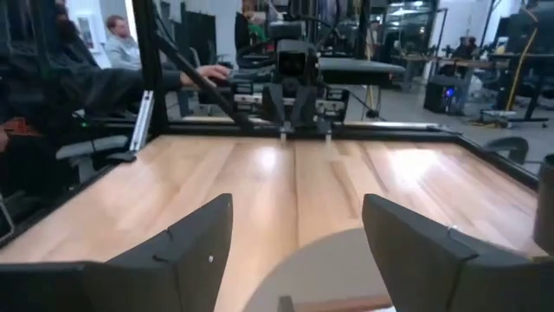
left or right to line up w/ the black pot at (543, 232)? Answer: Right
The black pot relative to the end effector axis, up/down, as seen from the wrist camera? Answer: 13.8 cm down
